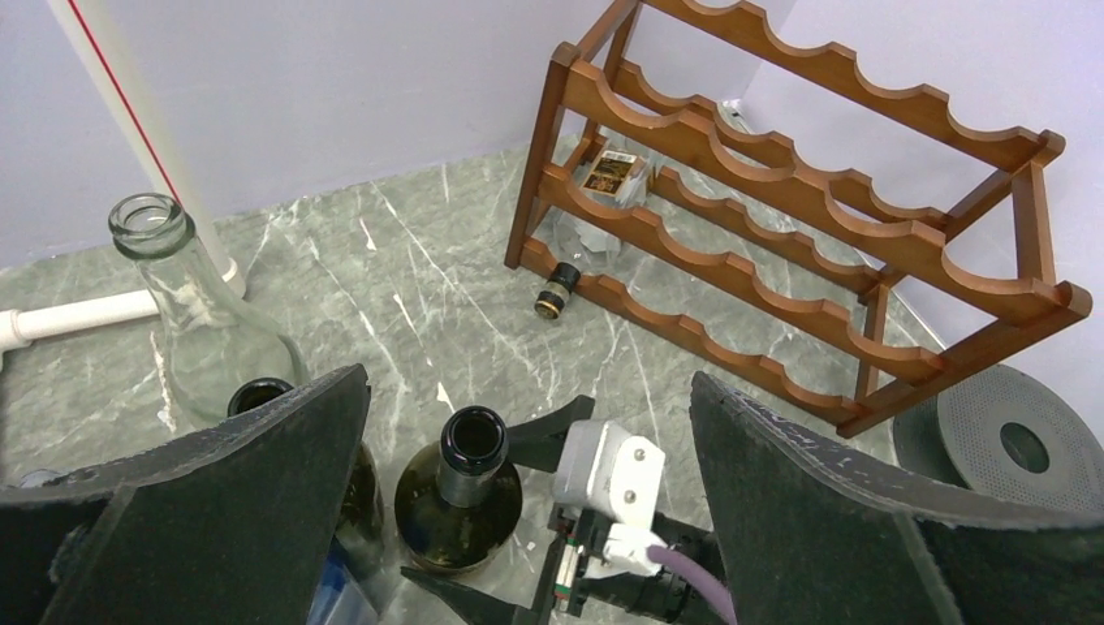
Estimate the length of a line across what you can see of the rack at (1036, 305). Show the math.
True size ~ 43.3 cm
Edge pixels: (538, 109), (1057, 331)
Size in the image = sqrt((1057 - 538)**2 + (331 - 109)**2) = 564 px
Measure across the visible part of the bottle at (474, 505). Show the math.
True size ~ 6.9 cm
Edge pixels: (418, 453), (508, 537)
Size in the image = sqrt((508 - 418)**2 + (537 - 453)**2) = 123 px
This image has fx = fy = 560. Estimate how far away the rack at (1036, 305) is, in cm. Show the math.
Distance = focal length * true size / size in the image = 560 * 43.3 / 564 = 43.0 cm
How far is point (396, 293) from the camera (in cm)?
59.7
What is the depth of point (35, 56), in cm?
41.9
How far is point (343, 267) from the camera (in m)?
0.600
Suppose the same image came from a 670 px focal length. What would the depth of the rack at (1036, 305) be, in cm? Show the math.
Distance = focal length * true size / size in the image = 670 * 43.3 / 564 = 51.4 cm
